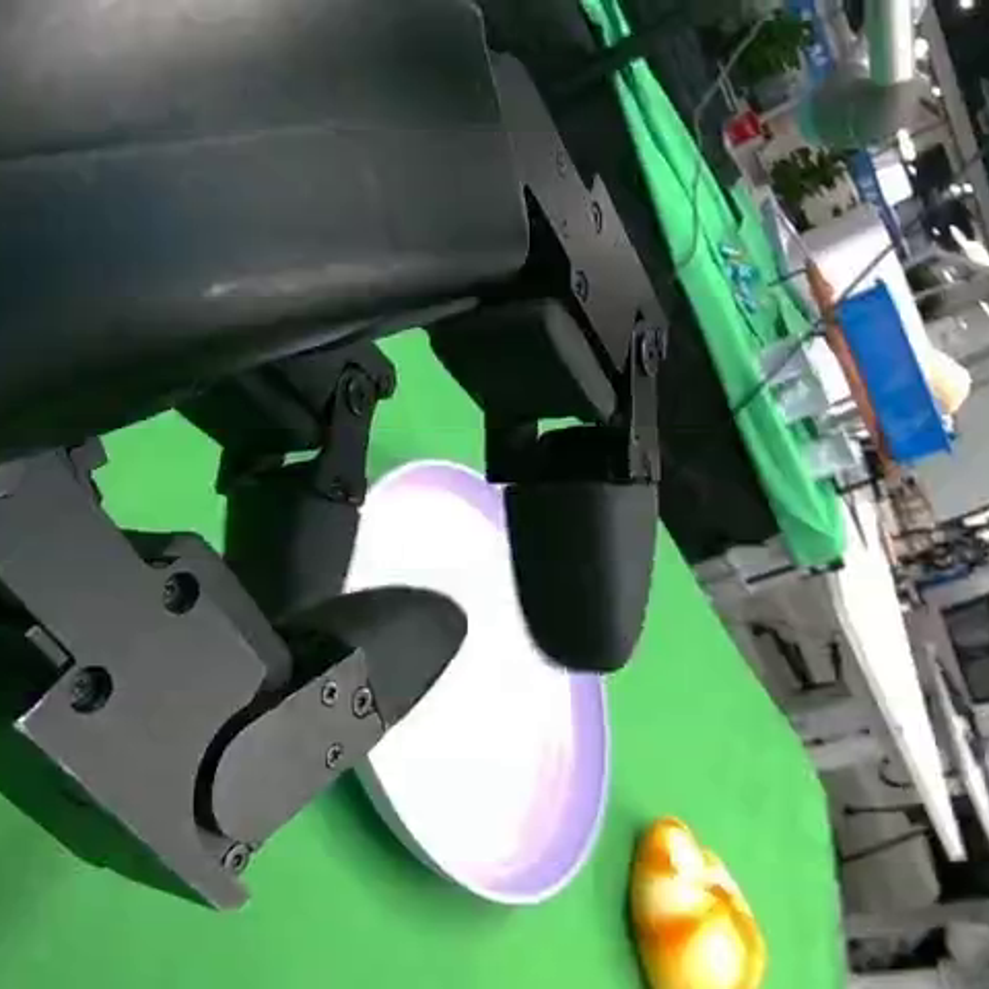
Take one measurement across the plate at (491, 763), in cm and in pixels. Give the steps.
True size ≈ 19.8 cm
Opposite edges: (464, 467), (493, 901)
Apparent size = √((493 − 464)² + (901 − 467)²) = 435 px
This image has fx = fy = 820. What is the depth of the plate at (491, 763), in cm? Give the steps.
Distance from the camera = focal length × true size ÷ apparent size = 820 × 19.8 ÷ 435 = 37.3 cm
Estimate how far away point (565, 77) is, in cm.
81.6
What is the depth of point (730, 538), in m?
1.114
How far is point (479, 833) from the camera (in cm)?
34.2
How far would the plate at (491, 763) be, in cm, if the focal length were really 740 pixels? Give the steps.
Distance from the camera = focal length × true size ÷ apparent size = 740 × 19.8 ÷ 435 = 33.7 cm
